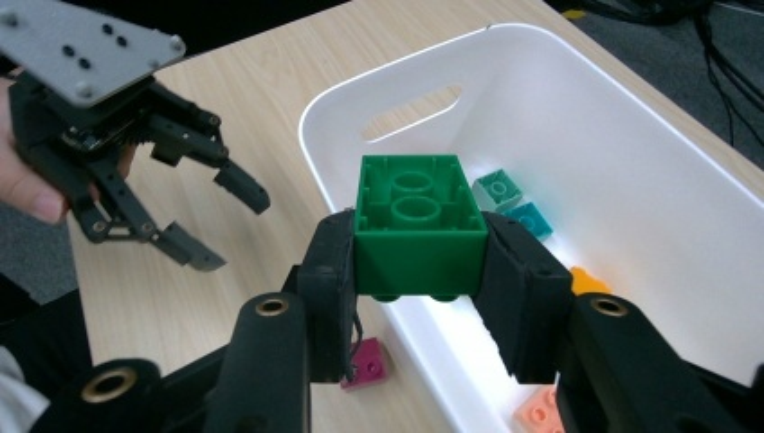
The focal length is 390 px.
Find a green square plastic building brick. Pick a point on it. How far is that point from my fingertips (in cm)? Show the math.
Where the fingertips would meet: at (412, 239), depth: about 11.2 cm
Green square plastic building brick: at (415, 222), depth: about 9.2 cm
Ahead = object depth - fingertip depth = 9.2 - 11.2 = -2.0 cm
Right of the fingertips: about -0.1 cm
Down from the fingertips: about -0.5 cm
Straight-line distance = sqrt(ahead^2 + right^2 + down^2) = sqrt((-2.0)^2 + (-0.1)^2 + (-0.5)^2) = 2.1 cm
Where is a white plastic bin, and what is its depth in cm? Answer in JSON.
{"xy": [631, 136], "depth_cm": 23.3}
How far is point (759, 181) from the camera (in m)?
0.37
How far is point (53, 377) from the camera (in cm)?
35.3
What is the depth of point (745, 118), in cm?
119.4
